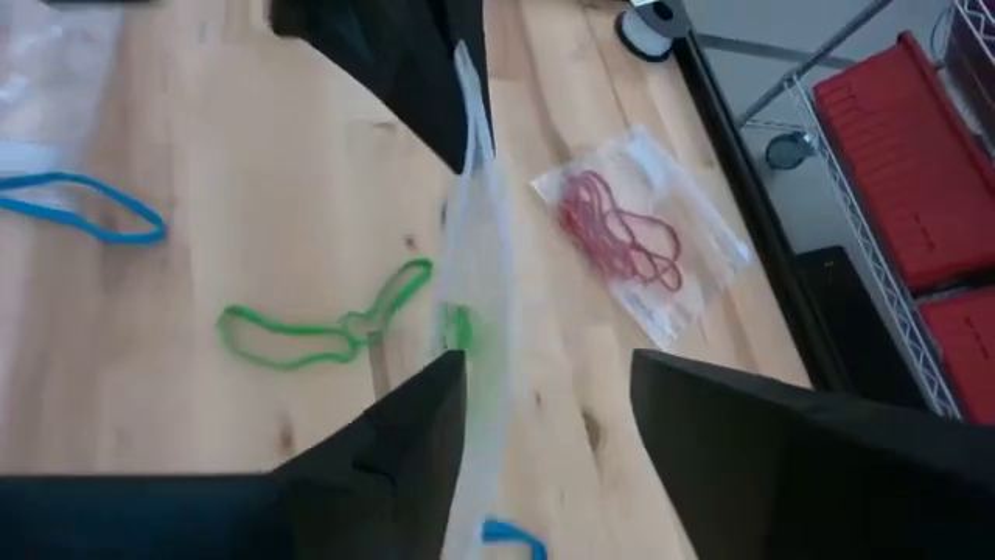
Q1. Is the plastic bag located at 655,238 right of the gripper or left of it?
A1. right

Q2. Checking: how far is the plastic bag located at 655,238 from my camera right now? In cm, please.
A2. 41.9

